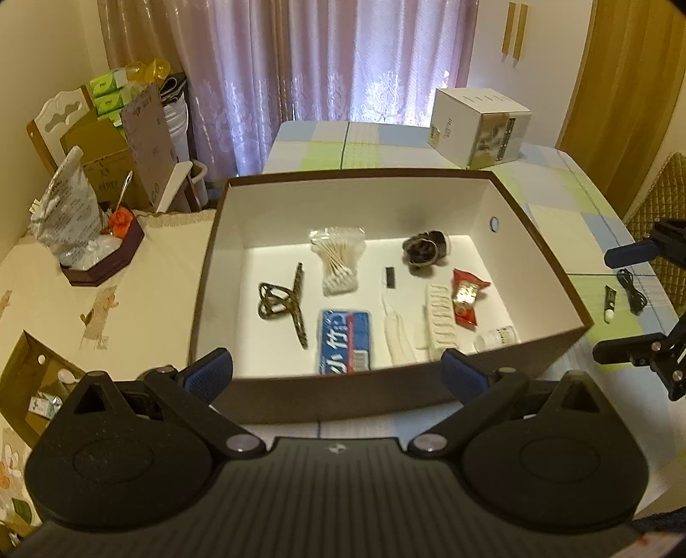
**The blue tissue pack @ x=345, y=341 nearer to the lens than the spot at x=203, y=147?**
yep

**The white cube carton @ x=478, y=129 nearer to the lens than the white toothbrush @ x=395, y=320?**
nope

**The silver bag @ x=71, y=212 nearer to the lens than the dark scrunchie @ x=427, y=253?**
nope

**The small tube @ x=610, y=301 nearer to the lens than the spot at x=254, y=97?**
yep

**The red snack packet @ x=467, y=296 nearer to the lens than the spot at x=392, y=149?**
yep

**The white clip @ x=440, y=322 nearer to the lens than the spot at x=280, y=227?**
yep

